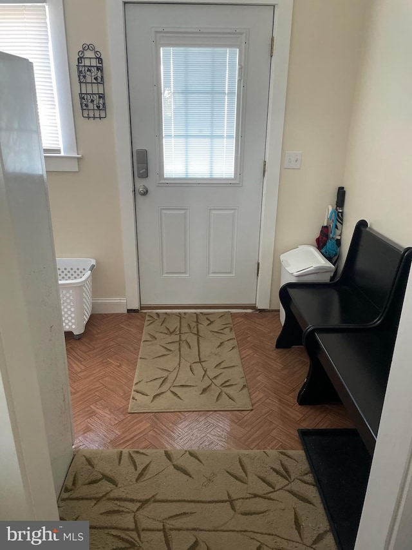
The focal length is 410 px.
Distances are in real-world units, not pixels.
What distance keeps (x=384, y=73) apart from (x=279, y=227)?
1130 mm

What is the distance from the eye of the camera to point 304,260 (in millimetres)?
2678

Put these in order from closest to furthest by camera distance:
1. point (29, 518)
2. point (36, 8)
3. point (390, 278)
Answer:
1. point (29, 518)
2. point (390, 278)
3. point (36, 8)

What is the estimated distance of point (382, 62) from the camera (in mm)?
2246

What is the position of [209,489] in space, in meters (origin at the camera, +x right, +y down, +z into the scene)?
(0.01, 0.87, 1.65)

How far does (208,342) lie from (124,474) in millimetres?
1131

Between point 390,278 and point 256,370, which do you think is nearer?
point 390,278

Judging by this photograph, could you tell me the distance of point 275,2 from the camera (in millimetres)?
2441

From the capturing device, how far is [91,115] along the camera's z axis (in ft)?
8.64

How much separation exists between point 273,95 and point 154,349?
1.81 m

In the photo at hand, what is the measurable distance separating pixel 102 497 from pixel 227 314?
1.70 metres

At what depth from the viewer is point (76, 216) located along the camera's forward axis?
2.86 m

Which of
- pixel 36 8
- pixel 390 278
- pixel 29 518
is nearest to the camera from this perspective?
pixel 29 518

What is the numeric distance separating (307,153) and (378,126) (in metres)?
0.54

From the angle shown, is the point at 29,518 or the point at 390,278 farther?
the point at 390,278

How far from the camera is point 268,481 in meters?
1.68

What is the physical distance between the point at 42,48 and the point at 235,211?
1.60 m

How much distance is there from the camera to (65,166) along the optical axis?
2.73 meters

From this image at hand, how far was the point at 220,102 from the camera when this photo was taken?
8.71 feet

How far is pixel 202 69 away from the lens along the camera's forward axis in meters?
2.58

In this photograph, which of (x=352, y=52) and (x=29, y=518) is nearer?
(x=29, y=518)

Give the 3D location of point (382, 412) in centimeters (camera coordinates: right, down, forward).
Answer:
(43, 34, 100)

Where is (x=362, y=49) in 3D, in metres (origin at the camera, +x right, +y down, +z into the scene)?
(0.97, -1.39, 2.51)
